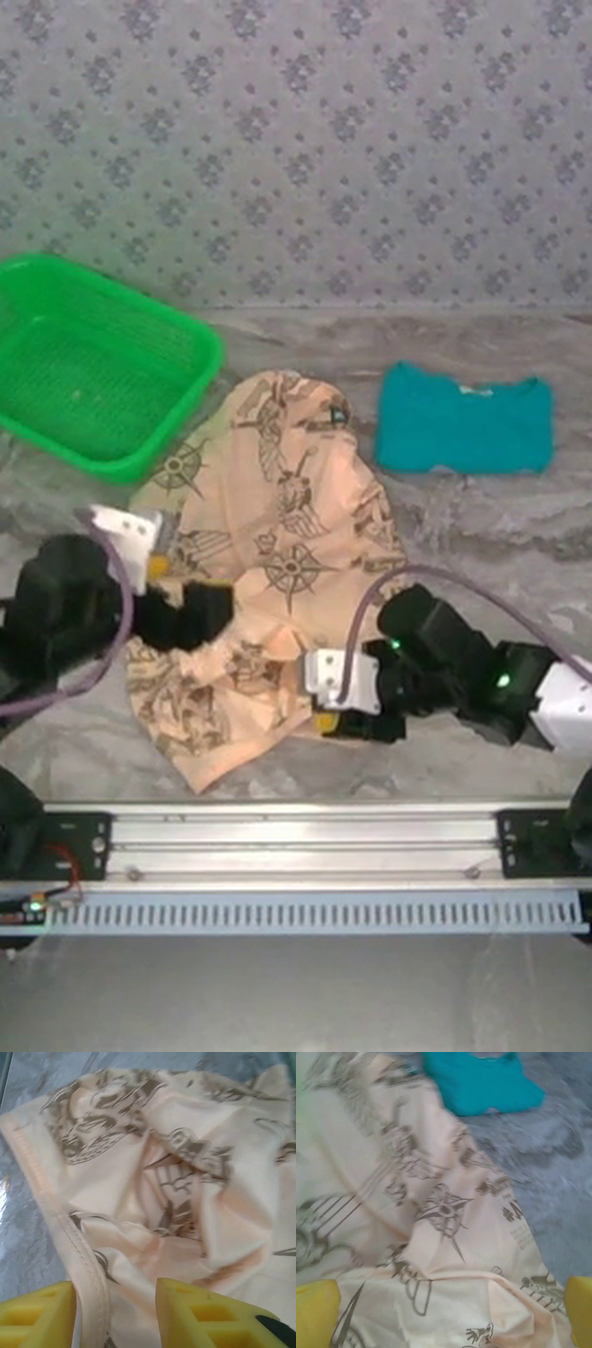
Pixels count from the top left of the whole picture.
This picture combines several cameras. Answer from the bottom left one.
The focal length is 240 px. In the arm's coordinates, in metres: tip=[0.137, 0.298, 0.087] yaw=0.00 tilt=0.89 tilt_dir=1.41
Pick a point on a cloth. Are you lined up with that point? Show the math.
Cloth: at (181, 1175)
Where the gripper would land if lowered straight down: (112, 1293)
Offset right in the image ~ 0.049 m
Offset up in the image ~ 0.073 m
Image right, in the arm's axes = (cos(yaw), sin(yaw)) = (cos(0.00), sin(0.00)) = (1.000, 0.000)
Image up, in the arm's axes = (-sin(yaw), cos(yaw)) = (0.000, 1.000)
Move = offset right * image right + offset up * image up = 0.049 * (1.000, 0.000) + 0.073 * (0.000, 1.000) = (0.049, 0.073) m
New position = tip + move = (0.137, 0.298) + (0.049, 0.073) = (0.186, 0.371) m
Length of the move = sqrt(0.049**2 + 0.073**2) = 0.088 m
Lined up (within 0.02 m)? 0.088 >= 0.02, so no
